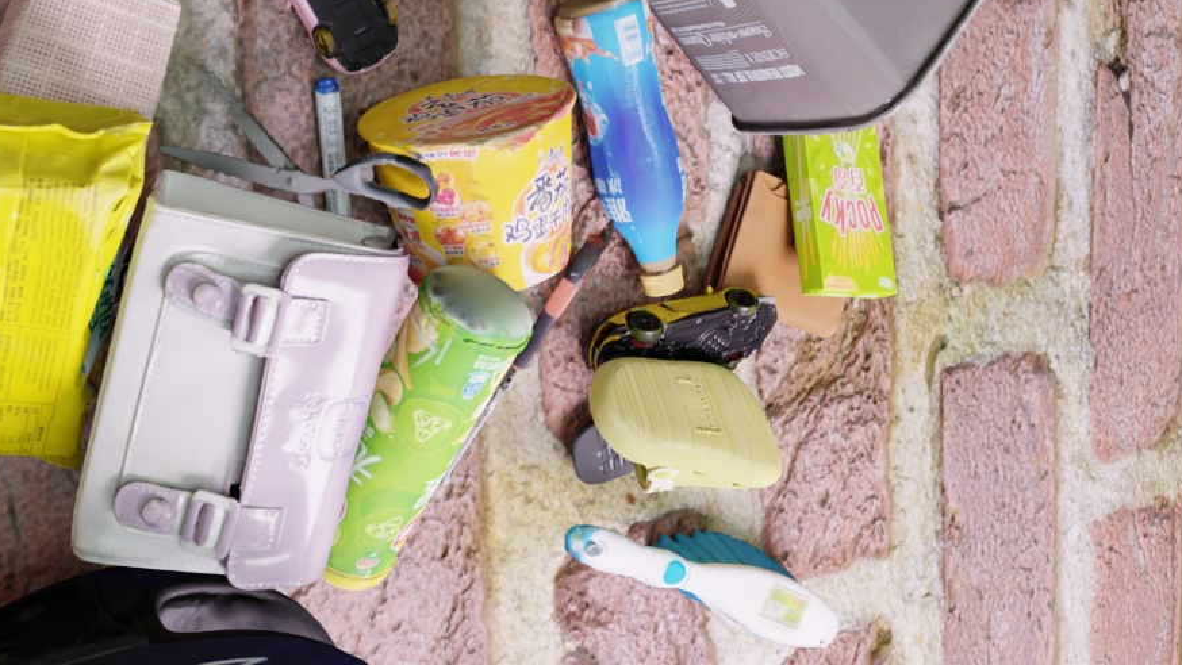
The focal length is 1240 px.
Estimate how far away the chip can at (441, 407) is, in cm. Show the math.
Edge pixels: (492, 275), (336, 588)
Physical span parallel to the image plane ≈ 21.4 cm
Span in pixels = √((492 - 336)² + (588 - 275)²) = 350 px
Distance = focal length · physical span / span in pixels = 1240 · 21.4 / 350 = 75.8 cm
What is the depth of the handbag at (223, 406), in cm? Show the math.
Edge pixels: (292, 202), (191, 572)
Physical span parallel to the image plane ≈ 20.7 cm
Span in pixels = √((292 - 191)² + (572 - 202)²) = 384 px
Distance = focal length · physical span / span in pixels = 1240 · 20.7 / 384 = 66.8 cm
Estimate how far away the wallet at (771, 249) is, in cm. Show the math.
Edge pixels: (713, 252), (846, 302)
Physical span parallel to the image plane ≈ 11.2 cm
Span in pixels = √((846 - 713)² + (302 - 252)²) = 142 px
Distance = focal length · physical span / span in pixels = 1240 · 11.2 / 142 = 97.8 cm
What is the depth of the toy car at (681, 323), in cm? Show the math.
Edge pixels: (596, 327), (772, 327)
Physical span parallel to the image plane ≈ 13.1 cm
Span in pixels = 772 - 596 = 176 px
Distance = focal length · physical span / span in pixels = 1240 · 13.1 / 176 = 92.3 cm
